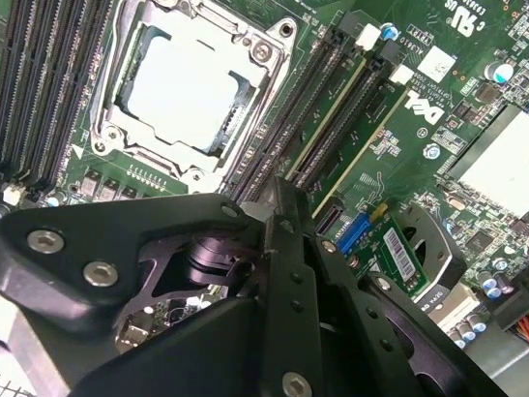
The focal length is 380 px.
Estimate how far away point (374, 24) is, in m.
0.165
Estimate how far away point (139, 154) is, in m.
0.197
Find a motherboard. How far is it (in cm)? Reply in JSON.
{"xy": [426, 87], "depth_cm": 17.8}
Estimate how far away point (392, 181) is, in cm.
20.3
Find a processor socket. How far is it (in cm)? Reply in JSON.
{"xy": [193, 83], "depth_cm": 17.4}
